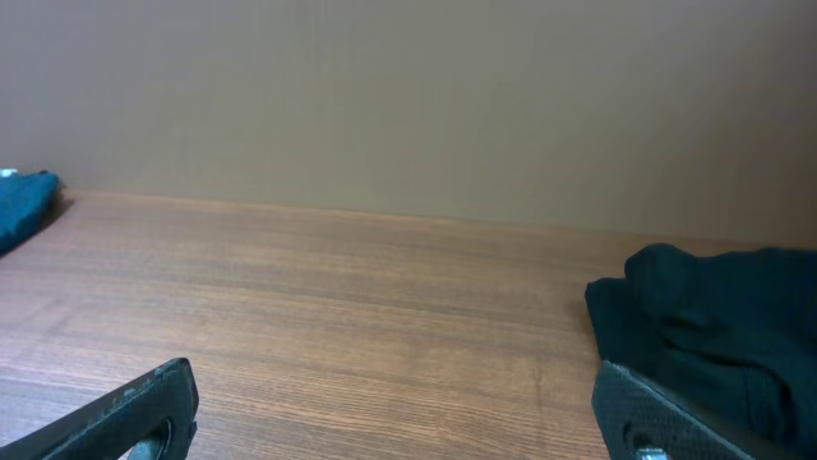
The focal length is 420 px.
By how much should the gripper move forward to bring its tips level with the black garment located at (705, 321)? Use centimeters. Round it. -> 18 cm.
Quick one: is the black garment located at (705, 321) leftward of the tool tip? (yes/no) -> No.
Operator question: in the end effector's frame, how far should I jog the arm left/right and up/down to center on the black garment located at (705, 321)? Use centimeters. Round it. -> 22 cm right / 12 cm down.
